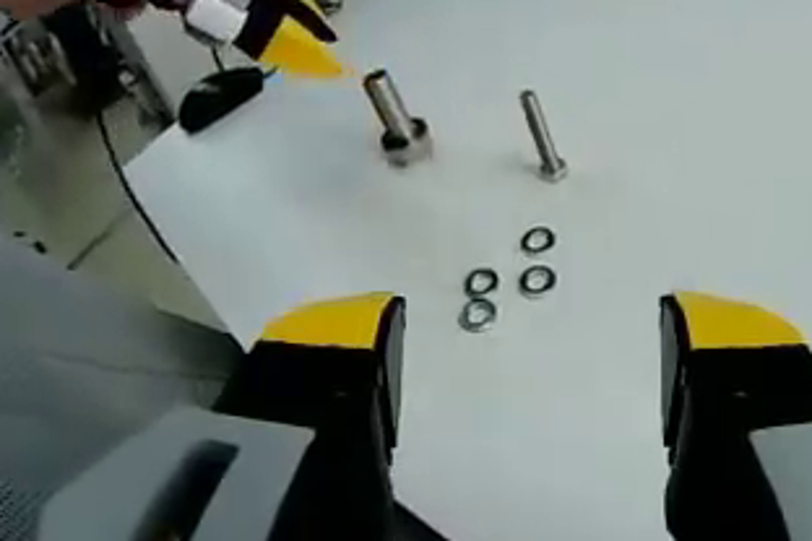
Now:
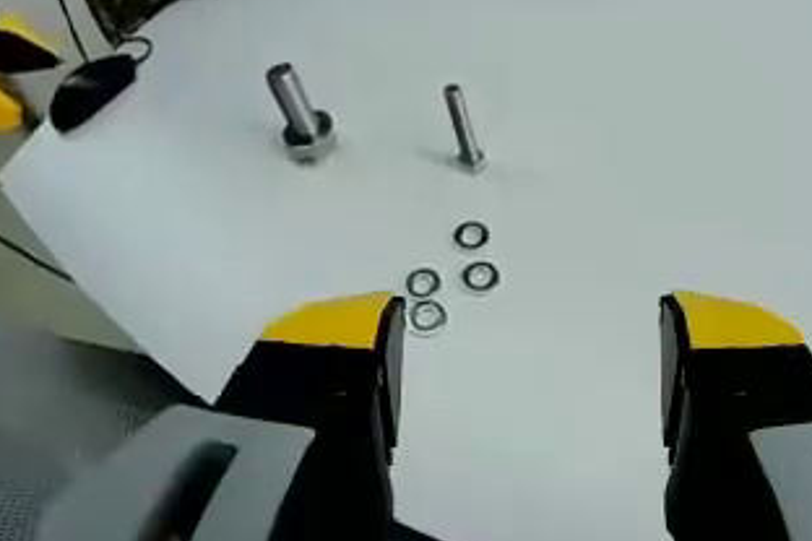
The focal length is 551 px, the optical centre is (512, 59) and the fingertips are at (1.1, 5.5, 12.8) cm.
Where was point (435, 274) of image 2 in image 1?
[495, 275]
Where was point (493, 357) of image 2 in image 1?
[540, 363]
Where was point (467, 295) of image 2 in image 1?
[522, 297]
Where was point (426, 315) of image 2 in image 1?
[477, 313]
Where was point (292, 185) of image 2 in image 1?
[385, 188]
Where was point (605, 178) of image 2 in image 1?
[681, 188]
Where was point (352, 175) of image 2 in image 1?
[440, 179]
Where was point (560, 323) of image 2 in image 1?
[608, 332]
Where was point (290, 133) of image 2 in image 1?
[387, 138]
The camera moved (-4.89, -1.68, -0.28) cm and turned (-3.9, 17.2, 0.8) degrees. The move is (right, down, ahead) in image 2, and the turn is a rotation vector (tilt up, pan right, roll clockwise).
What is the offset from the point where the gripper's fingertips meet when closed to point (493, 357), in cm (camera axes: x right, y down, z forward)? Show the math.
Same point in image 1: (540, 363)
Lens distortion: large, but it mostly cancels out here
Corrected for the turn = (540, 363) rotated by (3.9, -17.2, -0.8) degrees = (378, 324)
Shift in x = 378 - 493 = -115 px
Pixels from centre = 378 - 512 = -134 px
Depth = (focal length * move right - pixels from centre * move ahead) / shift = (551 * (-4.89) - (-134) * (-0.28)) / (-115) = (-2694.39 - 37.52) / (-115) = -2731.91 / (-115) = 23.8 cm
Right of the camera ~ -0.9 cm
Down from the camera ~ 14.5 cm
From the fingertips = (right, down, depth) - fingertips = (-0.9, 14.5, 23.8) - (1.1, 5.5, 12.8) = (-2.0, 9.0, 11.0) cm
If I closed now, would that point be between the fingertips? no
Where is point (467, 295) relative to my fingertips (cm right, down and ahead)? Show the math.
Same point in image 1: (522, 297)
Lens distortion: large, but it mostly cancels out here
Corrected for the turn = (522, 297) rotated by (3.9, -17.2, -0.8) degrees = (358, 263)
Shift in x = 358 - 467 = -109 px
Pixels from centre = 358 - 512 = -154 px
Depth = (focal length * move right - pixels from centre * move ahead) / shift = (551 * (-4.89) - (-154) * (-0.28)) / (-109) = (-2694.39 - 43.12) / (-109) = -2737.51 / (-109) = 25.1 cm
Right of the camera ~ -2.2 cm
Down from the camera ~ 11.5 cm
From the fingertips = (right, down, depth) - fingertips = (-2.2, 11.5, 25.1) - (1.1, 5.5, 12.8) = (-3.3, 6.0, 12.3) cm
If I closed now, would that point be between the fingertips? no
